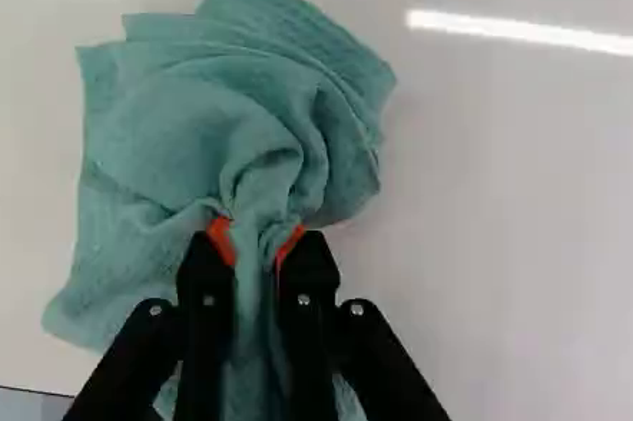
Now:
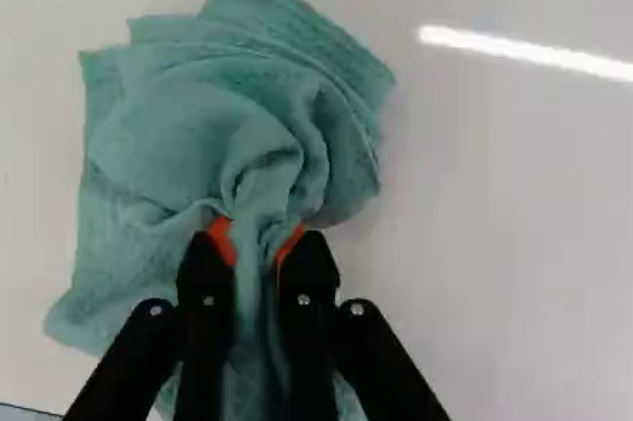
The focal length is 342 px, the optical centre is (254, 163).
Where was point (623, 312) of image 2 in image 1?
[576, 255]
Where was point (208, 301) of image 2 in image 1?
on the gripper
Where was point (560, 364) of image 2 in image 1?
[513, 310]
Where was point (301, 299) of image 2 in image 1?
on the gripper
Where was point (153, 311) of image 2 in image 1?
on the gripper
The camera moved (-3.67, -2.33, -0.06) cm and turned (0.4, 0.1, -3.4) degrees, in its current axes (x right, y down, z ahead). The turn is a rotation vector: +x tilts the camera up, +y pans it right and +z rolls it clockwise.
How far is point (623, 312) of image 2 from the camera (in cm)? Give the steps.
Match in image 1: (576, 255)
Lens distortion: too large to triangulate
Depth by eye ≈ 20.1 cm
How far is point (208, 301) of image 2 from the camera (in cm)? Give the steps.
Match in image 1: it moves with the camera, so can't triangulate
Depth by eye ≈ 11.3 cm
